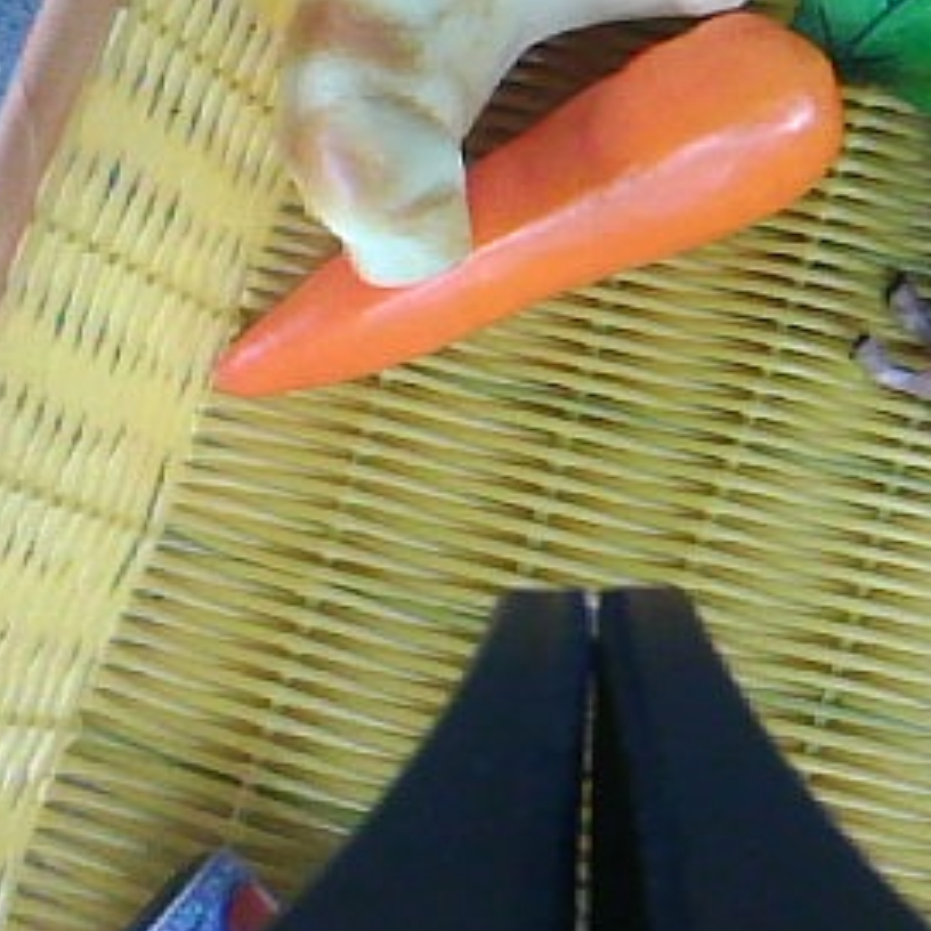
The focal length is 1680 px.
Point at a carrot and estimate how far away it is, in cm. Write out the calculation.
Location: (720, 121)
Endpoints: (214, 378), (829, 71)
Span in pixels = sqrt((829 - 214)**2 + (378 - 71)**2) = 687 px
True span ~ 14.2 cm
Depth = focal length * true span / span in pixels = 1680 * 14.2 / 687 = 34.7 cm
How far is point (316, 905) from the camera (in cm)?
7.6
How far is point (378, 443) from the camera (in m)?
0.359
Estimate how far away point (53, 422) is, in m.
0.319
